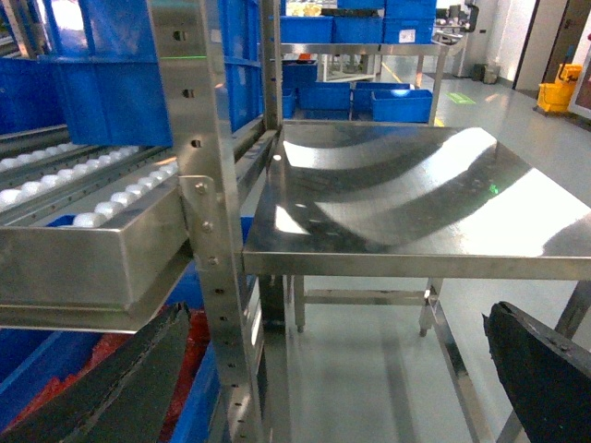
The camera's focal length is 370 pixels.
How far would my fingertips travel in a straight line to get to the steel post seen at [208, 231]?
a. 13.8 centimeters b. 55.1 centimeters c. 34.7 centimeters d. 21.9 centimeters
c
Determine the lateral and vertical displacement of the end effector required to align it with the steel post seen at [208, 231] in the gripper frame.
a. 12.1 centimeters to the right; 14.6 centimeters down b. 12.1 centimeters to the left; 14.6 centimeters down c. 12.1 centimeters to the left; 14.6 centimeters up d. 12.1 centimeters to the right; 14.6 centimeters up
b
